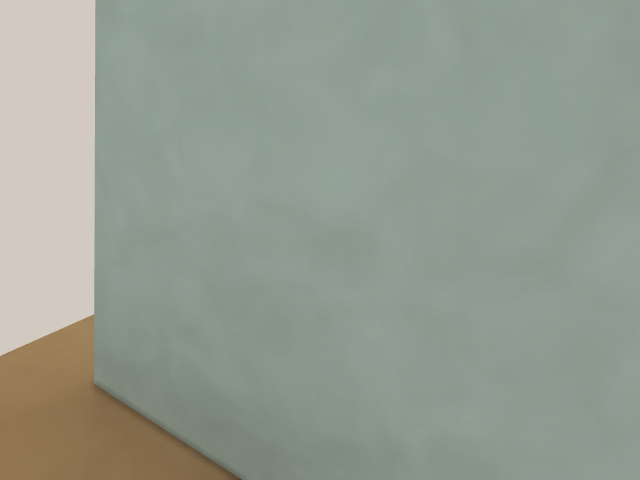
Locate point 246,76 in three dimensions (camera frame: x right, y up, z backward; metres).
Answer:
(-0.256, 0.569, -1.370)

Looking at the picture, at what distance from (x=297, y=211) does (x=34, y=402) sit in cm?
183.1

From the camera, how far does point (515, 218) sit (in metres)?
1.121

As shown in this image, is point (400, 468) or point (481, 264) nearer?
point (481, 264)

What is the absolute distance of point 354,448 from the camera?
157.2 centimetres

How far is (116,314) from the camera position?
201.2cm

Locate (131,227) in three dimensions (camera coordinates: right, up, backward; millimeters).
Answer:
(-865, 57, -1805)

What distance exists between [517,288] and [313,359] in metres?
0.792

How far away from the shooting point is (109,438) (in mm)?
1968

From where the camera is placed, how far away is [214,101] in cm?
145.0

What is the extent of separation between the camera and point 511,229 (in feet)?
3.716

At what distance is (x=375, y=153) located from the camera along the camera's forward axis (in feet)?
4.085

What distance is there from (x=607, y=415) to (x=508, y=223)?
632 millimetres

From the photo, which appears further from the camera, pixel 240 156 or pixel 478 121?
pixel 240 156

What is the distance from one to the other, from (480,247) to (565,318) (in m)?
0.306

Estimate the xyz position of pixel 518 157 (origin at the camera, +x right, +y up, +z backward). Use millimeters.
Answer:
(545, 227, -1081)

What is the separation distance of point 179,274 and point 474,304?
1224 millimetres

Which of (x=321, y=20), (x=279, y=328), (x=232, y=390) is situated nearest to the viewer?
(x=321, y=20)

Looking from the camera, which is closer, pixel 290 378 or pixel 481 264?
pixel 481 264

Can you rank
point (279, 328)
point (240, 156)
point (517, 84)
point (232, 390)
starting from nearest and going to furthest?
point (517, 84) < point (240, 156) < point (279, 328) < point (232, 390)

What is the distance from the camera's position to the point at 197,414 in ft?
6.347

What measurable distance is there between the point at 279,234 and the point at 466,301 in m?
0.690

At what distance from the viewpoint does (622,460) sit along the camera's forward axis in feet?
3.802
